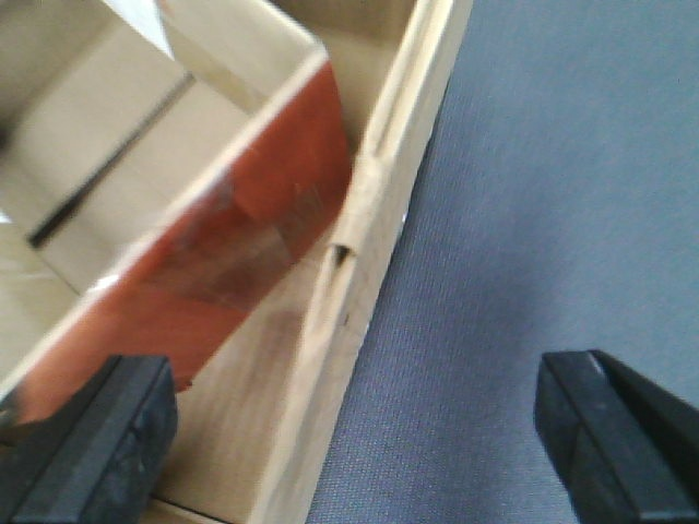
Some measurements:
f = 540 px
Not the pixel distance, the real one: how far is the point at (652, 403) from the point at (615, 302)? Measured in 3D, the distance from the point at (652, 403) to the point at (615, 302) is 23.5 centimetres.
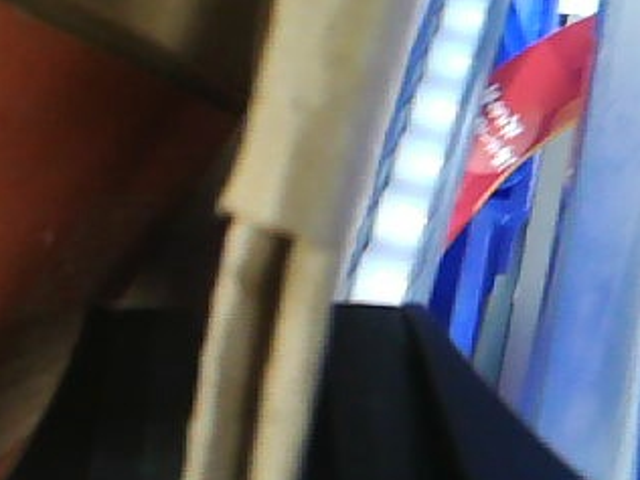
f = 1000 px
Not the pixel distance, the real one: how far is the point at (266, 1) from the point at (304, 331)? Measured in 3D, the distance from the point at (266, 1) to the point at (304, 331) is 17.8 centimetres.
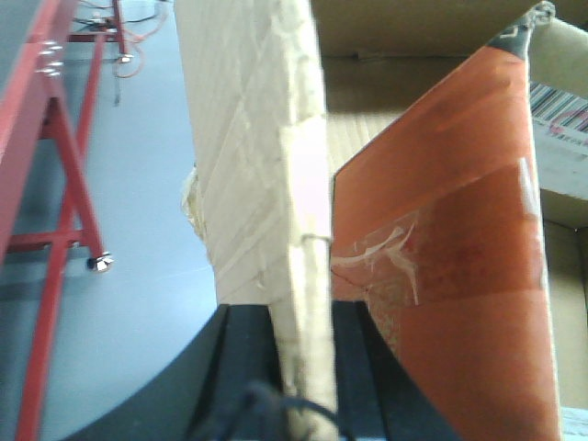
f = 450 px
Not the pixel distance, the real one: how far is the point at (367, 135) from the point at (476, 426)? Measured in 3D, the distance from the point at (367, 135) to the point at (476, 426) is 20.3 centimetres.
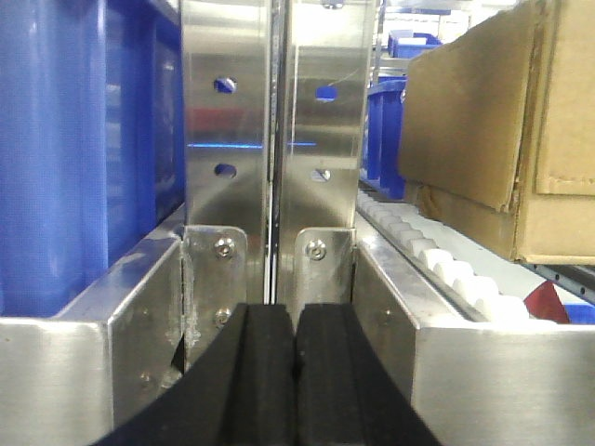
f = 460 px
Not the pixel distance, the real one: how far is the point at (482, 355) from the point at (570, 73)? Measured in 3D, the distance from the point at (482, 355) to the point at (570, 73) is 25.3 centimetres.
